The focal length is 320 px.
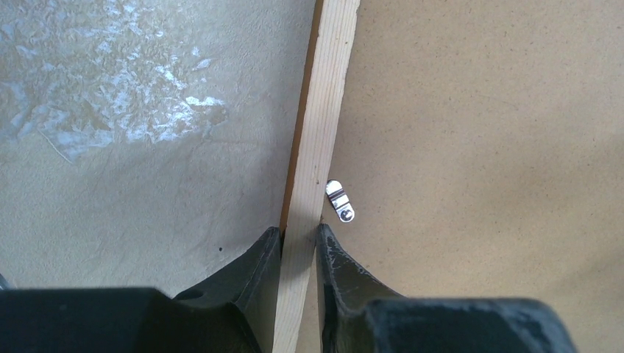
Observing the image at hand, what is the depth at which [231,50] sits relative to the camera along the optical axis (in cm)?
13.6

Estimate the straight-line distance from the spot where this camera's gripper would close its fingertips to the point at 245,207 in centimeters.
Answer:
3.0

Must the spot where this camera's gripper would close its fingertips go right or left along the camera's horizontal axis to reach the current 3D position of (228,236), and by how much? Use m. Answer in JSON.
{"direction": "left", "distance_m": 0.036}

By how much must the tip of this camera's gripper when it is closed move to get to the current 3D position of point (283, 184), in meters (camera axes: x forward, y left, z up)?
(0.008, 0.008, 0.022)

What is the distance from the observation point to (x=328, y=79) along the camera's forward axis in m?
0.133

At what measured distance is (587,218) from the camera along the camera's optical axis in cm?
19.6

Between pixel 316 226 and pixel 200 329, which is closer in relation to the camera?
pixel 200 329

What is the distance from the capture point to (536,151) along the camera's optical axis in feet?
0.579

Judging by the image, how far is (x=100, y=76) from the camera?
0.129 metres

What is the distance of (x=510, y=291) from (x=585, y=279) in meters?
0.056

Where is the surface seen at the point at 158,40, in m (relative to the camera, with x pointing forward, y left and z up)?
(0.130, 0.065, 0.058)

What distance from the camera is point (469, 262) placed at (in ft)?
0.617

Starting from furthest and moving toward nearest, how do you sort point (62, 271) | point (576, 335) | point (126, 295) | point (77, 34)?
1. point (576, 335)
2. point (62, 271)
3. point (77, 34)
4. point (126, 295)

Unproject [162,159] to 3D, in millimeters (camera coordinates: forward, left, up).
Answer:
(142, 70, 9)

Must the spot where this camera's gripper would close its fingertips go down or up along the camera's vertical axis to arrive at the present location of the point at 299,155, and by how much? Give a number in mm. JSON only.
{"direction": "up", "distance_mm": 35}

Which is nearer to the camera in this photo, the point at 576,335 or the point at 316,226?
the point at 316,226

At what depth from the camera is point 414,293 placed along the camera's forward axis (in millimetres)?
187

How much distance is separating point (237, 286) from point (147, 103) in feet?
0.320

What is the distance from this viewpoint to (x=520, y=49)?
15.9 centimetres

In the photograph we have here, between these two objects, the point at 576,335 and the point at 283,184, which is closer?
the point at 283,184

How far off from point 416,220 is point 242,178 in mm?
96

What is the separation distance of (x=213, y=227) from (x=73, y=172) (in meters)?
0.064

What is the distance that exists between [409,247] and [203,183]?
0.377 feet

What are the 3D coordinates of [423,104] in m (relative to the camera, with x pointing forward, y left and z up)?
(0.156, -0.053, 0.037)

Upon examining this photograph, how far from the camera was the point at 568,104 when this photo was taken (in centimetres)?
17.2

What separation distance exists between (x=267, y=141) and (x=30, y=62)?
97mm

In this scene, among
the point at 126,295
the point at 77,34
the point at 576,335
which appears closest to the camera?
the point at 126,295
